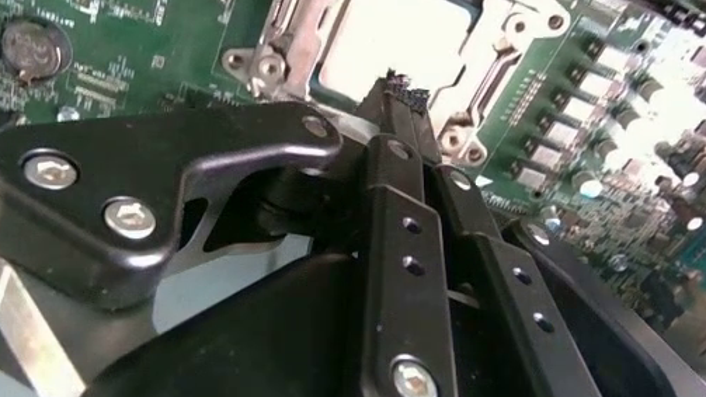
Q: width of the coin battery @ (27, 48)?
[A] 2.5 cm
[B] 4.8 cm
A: A
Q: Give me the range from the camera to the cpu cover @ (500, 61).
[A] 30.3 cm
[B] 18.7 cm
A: B
